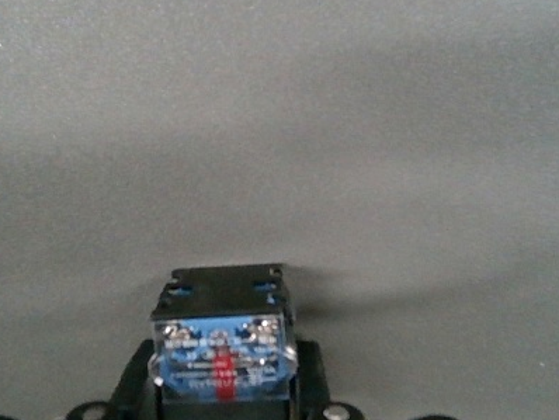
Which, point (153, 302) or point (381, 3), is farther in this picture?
point (153, 302)

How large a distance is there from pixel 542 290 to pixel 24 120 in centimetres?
15.4

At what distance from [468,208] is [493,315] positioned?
0.035 metres

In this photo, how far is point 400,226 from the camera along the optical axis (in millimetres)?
154

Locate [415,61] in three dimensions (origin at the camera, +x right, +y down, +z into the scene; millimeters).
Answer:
(35, -38, 139)

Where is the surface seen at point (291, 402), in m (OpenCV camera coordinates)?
(0.003, 0.048, 0.137)

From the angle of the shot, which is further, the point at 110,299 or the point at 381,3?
the point at 110,299

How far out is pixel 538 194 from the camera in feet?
0.493

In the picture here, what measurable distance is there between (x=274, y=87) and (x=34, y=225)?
0.081 metres

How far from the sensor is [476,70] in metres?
0.139

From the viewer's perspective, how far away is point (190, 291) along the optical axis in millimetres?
146

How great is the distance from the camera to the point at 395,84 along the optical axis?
5.55 inches

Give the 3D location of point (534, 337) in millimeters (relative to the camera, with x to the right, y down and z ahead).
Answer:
(75, 38, 165)

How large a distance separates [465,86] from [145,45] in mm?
84

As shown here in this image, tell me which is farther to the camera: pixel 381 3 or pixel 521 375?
pixel 521 375

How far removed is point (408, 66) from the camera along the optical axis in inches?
5.49

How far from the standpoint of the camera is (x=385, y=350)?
0.168 m

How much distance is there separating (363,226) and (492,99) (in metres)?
0.048

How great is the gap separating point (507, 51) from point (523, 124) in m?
0.020

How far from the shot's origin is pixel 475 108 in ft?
0.468

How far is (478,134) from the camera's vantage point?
0.145 metres
